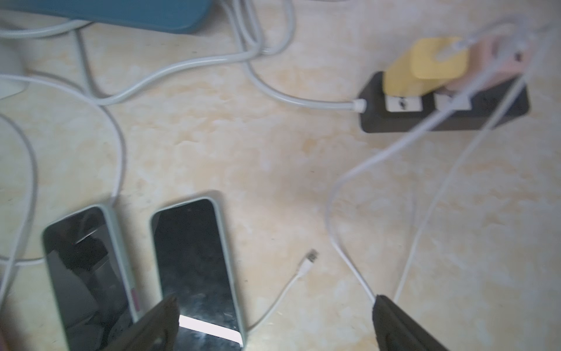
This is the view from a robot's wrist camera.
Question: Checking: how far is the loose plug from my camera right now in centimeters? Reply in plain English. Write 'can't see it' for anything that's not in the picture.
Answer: I'd estimate 20.5 cm.

